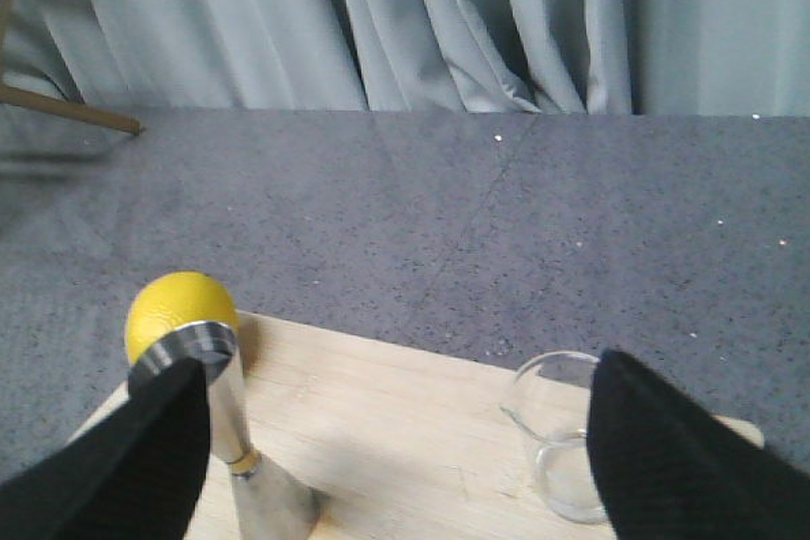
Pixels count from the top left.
### Taking image rows numbered from the top, is the row of the jigger minus the row of the lemon negative or positive?
positive

### Looking at a transparency of this image from its reverse side, is the lemon to the left or right?
right

### To slip past the lemon without contact, should the gripper travel along the right or left part of the frame?
right

